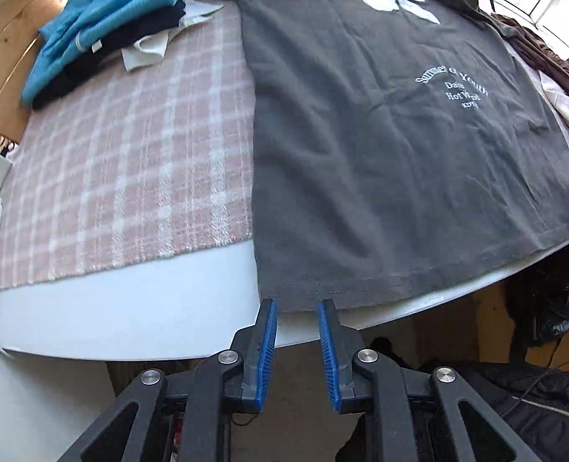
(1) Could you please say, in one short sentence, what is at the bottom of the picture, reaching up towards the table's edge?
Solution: It is a black gripper with two blue-lined fingers.
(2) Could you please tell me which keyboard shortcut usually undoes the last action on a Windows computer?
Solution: Ctrl + Z
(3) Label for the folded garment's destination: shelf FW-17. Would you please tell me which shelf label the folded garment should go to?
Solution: Shelf FW-17
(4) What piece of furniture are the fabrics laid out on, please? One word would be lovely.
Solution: Table
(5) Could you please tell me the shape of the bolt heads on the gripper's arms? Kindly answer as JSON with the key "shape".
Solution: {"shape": "round"}
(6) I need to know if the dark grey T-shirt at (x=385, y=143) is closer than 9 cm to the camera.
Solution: Nope
